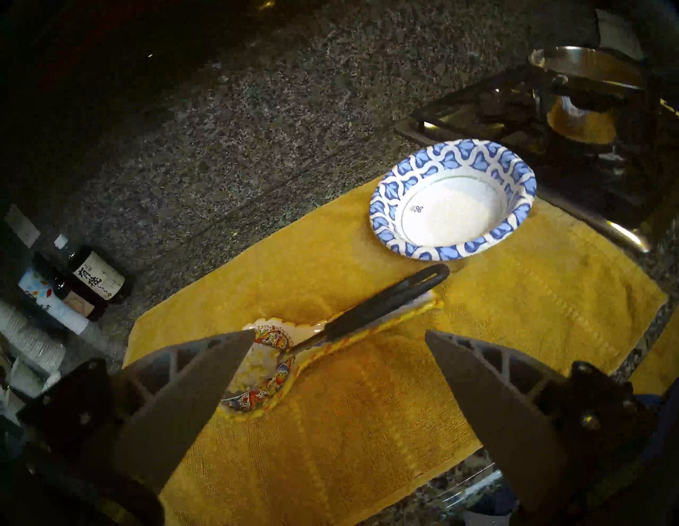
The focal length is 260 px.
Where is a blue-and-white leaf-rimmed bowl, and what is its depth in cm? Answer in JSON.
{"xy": [456, 198], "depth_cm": 32.1}
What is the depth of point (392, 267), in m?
0.299
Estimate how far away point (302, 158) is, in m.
0.580
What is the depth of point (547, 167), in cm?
29.1
